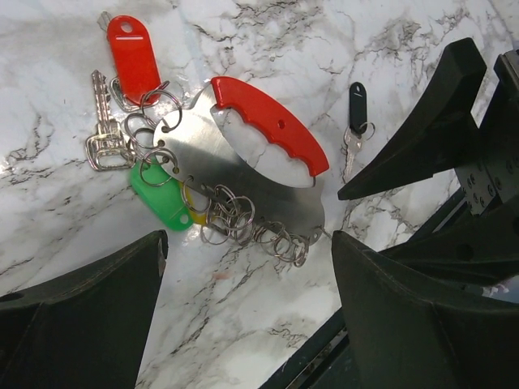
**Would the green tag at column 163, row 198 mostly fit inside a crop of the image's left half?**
Yes

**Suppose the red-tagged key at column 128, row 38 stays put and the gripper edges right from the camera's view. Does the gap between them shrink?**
No

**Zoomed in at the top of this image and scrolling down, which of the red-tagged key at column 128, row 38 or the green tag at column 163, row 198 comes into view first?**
The red-tagged key

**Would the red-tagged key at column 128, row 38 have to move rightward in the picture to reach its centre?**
Yes

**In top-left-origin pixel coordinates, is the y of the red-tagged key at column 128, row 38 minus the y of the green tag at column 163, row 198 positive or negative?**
Negative

